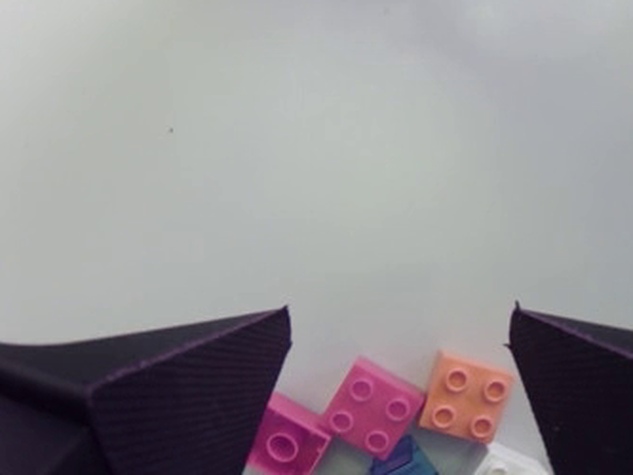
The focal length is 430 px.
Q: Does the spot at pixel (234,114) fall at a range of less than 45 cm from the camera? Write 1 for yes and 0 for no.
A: 1
